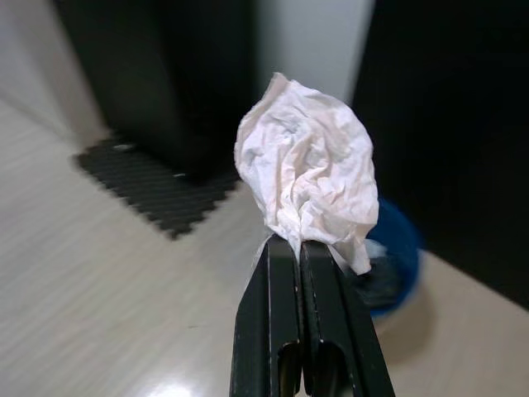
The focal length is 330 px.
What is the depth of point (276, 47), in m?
1.042
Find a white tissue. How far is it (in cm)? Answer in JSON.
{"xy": [303, 148], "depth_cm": 12.4}
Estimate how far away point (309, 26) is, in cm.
92.5
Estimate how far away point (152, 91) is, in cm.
91.1
